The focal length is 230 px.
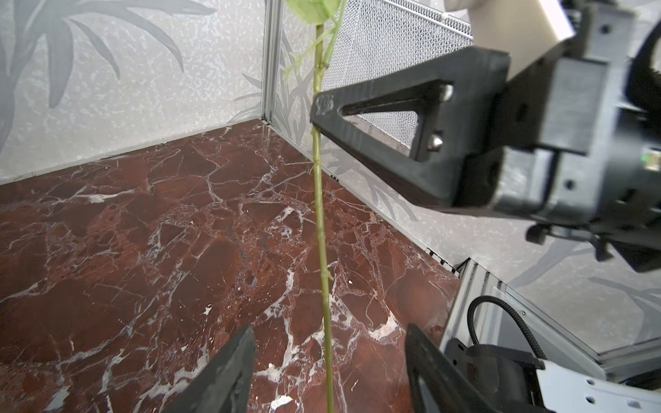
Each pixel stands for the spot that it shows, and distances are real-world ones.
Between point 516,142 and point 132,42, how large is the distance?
2.117ft

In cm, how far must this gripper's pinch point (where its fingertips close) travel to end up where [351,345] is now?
32.0

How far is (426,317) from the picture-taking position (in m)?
0.43

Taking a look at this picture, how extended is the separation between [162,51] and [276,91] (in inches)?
12.30

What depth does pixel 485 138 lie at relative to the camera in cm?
9.9

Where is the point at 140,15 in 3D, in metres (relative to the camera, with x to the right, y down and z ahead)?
(-0.359, -0.337, 0.439)

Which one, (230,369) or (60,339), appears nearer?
(230,369)

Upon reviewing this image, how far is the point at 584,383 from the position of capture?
231mm

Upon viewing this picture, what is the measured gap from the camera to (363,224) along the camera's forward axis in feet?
1.81

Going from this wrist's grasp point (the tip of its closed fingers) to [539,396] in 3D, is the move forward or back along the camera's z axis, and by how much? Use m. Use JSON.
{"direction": "forward", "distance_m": 0.139}

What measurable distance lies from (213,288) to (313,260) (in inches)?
6.96

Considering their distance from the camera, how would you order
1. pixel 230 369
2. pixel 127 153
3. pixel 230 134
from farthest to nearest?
pixel 230 134
pixel 127 153
pixel 230 369

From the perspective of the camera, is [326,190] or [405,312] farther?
[326,190]

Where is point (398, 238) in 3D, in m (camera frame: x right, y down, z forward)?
(0.164, 0.073, 0.553)

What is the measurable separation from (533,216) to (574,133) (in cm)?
2.7

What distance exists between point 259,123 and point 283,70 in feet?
0.53

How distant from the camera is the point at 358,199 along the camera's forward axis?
65.8 cm

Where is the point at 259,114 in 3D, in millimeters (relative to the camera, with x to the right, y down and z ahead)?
(-235, -286, 777)

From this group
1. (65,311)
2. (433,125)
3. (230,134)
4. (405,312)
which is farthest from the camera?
(230,134)

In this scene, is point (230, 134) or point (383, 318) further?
point (230, 134)

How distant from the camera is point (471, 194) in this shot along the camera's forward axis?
9.2cm

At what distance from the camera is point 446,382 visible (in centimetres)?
6.4

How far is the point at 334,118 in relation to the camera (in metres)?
0.12

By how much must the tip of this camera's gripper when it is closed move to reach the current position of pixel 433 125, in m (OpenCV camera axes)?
(0.048, -0.085, 0.012)

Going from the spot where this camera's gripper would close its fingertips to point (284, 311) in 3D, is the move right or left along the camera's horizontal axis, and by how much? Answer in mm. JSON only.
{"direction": "left", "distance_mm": 72}

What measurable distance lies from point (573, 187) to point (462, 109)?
47 millimetres

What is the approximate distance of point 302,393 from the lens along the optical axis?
1.028 feet
